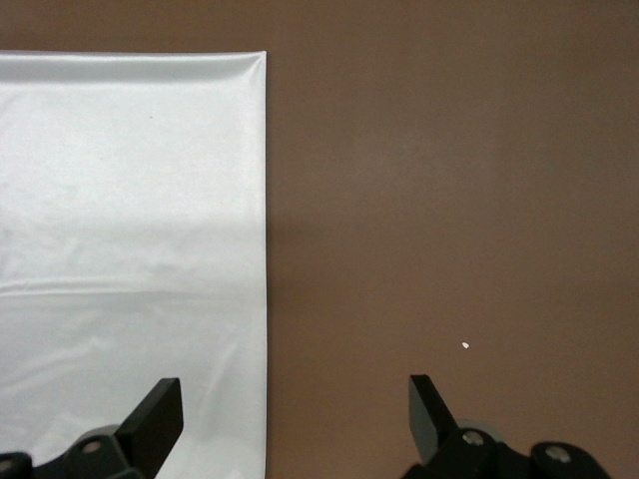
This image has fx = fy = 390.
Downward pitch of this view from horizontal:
84°
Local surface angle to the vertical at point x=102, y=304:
90°
